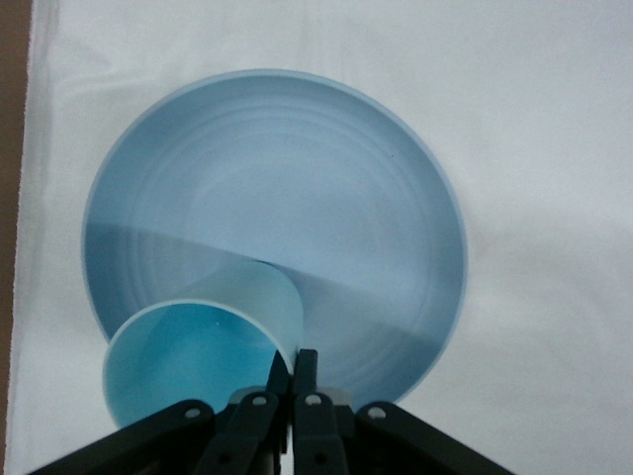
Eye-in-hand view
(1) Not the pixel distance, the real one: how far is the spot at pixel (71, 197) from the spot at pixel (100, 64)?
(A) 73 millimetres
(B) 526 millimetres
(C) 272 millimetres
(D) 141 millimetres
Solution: A
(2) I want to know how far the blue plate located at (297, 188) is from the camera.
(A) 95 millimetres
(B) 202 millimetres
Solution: B
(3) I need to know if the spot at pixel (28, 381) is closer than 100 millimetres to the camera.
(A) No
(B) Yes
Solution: A
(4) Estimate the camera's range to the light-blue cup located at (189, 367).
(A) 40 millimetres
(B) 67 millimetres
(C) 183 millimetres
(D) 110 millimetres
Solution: C
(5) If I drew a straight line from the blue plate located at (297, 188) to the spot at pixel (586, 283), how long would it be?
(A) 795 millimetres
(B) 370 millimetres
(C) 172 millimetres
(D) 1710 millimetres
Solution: C
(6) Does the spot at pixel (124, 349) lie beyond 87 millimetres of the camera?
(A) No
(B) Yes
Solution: B
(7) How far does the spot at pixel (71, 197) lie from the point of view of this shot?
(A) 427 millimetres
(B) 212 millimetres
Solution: B
